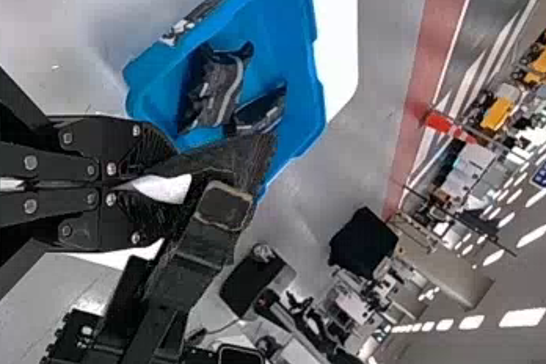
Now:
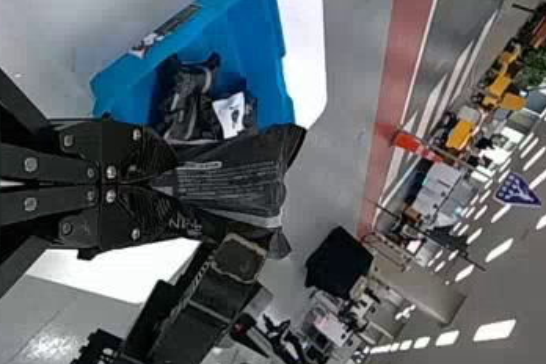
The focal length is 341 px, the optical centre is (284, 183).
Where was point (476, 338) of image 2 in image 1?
[502, 323]
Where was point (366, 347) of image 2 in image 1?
[387, 326]
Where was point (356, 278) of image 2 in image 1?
[380, 259]
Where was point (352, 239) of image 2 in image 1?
[377, 219]
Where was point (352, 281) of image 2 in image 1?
[376, 262]
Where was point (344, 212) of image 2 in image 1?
[369, 193]
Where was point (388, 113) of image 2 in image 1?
[420, 92]
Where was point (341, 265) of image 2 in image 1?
[365, 246]
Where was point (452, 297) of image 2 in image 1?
[479, 281]
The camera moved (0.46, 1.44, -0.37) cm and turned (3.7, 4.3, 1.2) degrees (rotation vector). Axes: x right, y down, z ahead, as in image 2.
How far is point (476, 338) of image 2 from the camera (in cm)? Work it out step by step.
In image 1: (502, 323)
Lens distortion: small
Without the rotation = (502, 323) rotated by (-3.7, -4.3, -1.2) degrees = (476, 338)
Shift in x = 476 - 476 = 0 px, too small to triangulate
Depth by eye ≈ 494.3 cm
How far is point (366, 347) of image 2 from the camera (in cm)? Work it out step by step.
In image 1: (387, 326)
Lens distortion: small
Without the rotation = (387, 326) rotated by (-3.7, -4.3, -1.2) degrees = (365, 347)
Shift in x = 365 - 366 = -1 px, too small to triangulate
Depth by eye ≈ 728.3 cm
